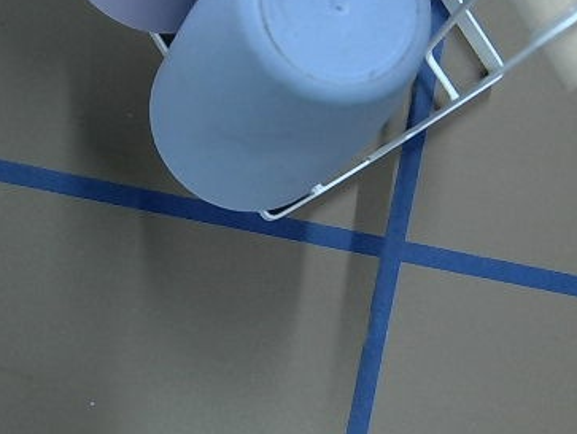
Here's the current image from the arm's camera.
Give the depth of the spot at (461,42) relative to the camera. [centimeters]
37.5 cm, roughly.
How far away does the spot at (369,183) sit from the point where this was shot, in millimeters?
It's roughly 365 mm from the lens.
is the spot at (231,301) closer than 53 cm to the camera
yep
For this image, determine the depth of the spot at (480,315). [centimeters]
Somewhere near 37.0 cm.
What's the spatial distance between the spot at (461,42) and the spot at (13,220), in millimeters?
Best guess: 233 mm.
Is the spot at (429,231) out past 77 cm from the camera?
nope
